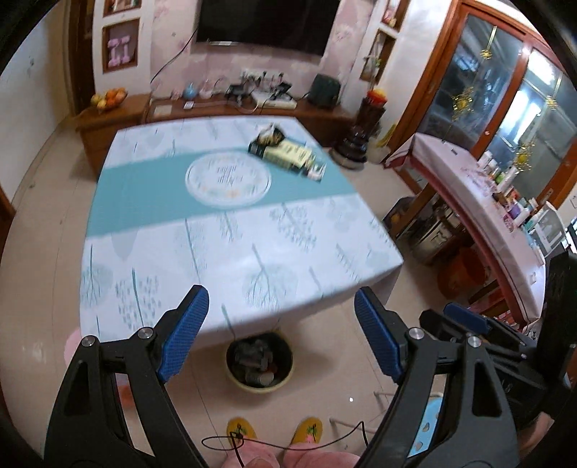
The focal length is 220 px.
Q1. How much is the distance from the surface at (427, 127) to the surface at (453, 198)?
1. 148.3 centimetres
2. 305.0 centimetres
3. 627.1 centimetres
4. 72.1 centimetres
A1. 1

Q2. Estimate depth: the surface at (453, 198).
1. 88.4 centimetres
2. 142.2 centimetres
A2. 1

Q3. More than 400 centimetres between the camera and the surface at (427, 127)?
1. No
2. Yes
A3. 1

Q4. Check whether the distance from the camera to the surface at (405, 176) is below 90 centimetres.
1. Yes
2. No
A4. 2

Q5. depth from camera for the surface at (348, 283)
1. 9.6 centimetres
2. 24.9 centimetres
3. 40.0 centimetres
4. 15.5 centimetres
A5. 3

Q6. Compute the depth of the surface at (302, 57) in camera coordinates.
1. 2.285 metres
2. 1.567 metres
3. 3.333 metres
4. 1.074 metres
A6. 2

